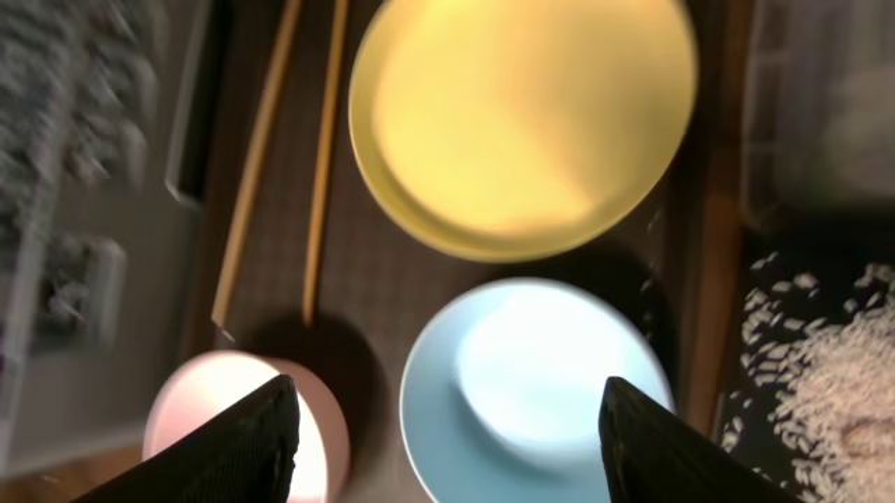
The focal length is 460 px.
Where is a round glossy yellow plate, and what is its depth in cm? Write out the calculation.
Location: (520, 99)
Edge pixels: (351, 130), (684, 130)
Size in pixels = 684 - 351 = 333 px
True size ~ 17.8 cm
Distance = focal length * true size / size in pixels = 460 * 17.8 / 333 = 24.6 cm
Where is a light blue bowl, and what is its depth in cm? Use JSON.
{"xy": [467, 468], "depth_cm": 23.0}
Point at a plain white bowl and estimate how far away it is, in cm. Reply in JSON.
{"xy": [221, 375], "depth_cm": 26.3}
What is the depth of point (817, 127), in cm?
21.0
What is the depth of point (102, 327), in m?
0.264
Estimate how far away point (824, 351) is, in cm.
20.8
